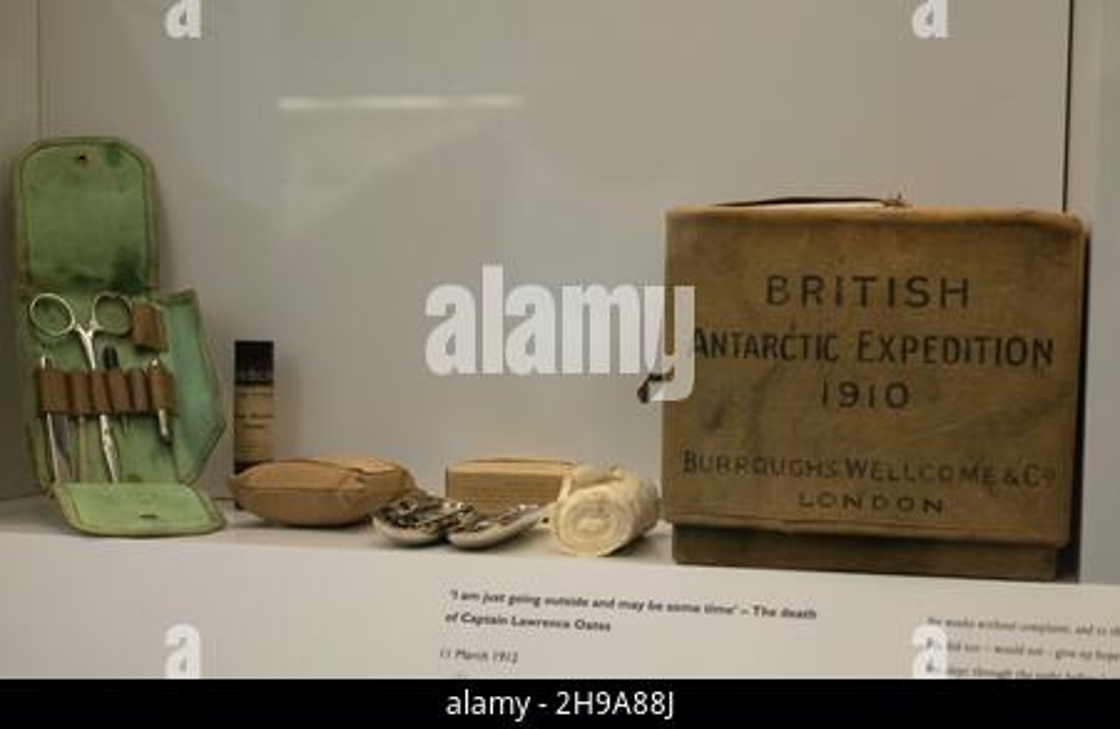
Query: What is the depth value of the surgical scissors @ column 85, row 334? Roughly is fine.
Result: The camera is 1.15 meters from the surgical scissors @ column 85, row 334.
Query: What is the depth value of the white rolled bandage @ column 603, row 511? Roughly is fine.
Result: The camera is 1.03 meters from the white rolled bandage @ column 603, row 511.
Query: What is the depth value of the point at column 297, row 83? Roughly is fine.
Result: The camera is 1.20 meters from the point at column 297, row 83.
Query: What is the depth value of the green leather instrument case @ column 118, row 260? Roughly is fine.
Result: The camera is 1.18 meters from the green leather instrument case @ column 118, row 260.
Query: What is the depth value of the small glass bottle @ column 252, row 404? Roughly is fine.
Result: The camera is 1.17 meters from the small glass bottle @ column 252, row 404.
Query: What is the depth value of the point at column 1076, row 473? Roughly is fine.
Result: The camera is 0.97 meters from the point at column 1076, row 473.
